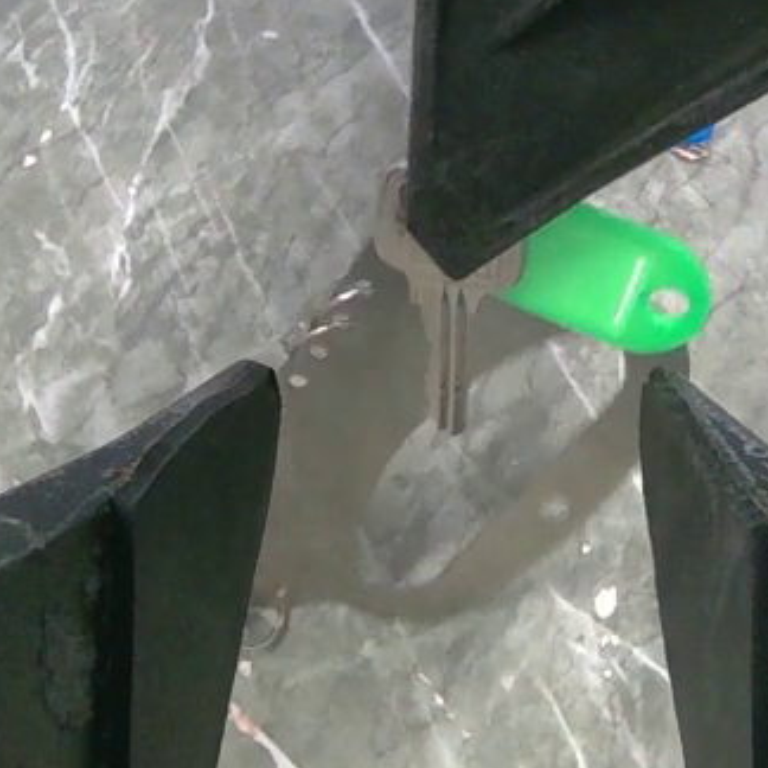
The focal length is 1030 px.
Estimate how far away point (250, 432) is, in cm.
13.2
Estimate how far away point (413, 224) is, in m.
0.149
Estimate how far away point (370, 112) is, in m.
0.356
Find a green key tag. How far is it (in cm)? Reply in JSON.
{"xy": [615, 280], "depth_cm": 15.2}
